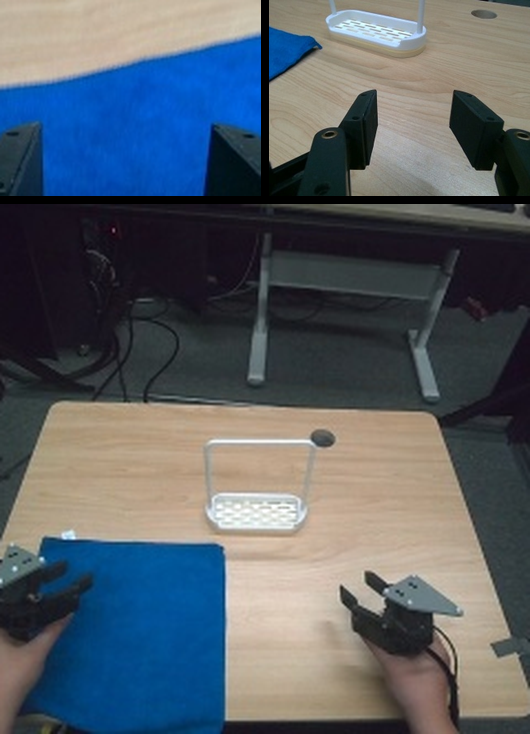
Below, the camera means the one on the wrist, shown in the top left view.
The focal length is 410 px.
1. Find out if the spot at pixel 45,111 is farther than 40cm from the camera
nope
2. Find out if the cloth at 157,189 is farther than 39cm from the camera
nope
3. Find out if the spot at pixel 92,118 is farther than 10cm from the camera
yep
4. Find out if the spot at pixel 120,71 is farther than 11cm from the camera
yep
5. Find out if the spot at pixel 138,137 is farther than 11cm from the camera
yep
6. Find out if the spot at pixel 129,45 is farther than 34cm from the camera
nope
